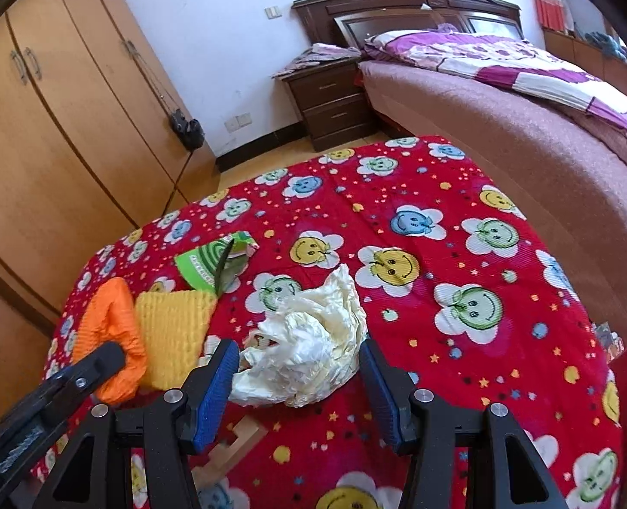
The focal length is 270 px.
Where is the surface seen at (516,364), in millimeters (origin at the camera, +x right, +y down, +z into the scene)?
(96, 48, 89)

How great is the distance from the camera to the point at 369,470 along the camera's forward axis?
8.3 centimetres

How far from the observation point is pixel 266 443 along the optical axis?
0.104 m

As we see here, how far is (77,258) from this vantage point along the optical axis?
42.0 cm

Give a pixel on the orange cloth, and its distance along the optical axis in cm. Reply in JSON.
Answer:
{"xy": [114, 321], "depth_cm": 12.2}

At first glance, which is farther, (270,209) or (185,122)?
(185,122)

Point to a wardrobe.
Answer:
[49,153]

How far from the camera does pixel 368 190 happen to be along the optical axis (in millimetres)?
210

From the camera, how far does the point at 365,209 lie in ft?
0.637

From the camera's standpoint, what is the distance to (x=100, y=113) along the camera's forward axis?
577 millimetres

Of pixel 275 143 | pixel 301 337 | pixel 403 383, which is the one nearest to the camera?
pixel 403 383

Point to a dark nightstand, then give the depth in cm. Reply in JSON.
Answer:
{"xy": [334, 102], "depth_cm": 132.7}

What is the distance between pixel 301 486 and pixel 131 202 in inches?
34.35

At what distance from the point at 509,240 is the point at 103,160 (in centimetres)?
91.6

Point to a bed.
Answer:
(522,123)

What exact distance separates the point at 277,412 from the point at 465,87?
3.226 ft

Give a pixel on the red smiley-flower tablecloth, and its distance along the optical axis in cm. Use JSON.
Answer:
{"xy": [436, 247], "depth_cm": 15.0}

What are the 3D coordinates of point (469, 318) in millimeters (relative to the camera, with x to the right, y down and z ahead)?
(79, 30, 114)

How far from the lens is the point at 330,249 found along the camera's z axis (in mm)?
178

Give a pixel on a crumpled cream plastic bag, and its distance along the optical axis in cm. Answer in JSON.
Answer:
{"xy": [307, 346], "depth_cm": 9.7}

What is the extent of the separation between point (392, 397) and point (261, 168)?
1694 mm

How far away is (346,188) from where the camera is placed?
8.66 inches

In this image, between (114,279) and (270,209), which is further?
(270,209)
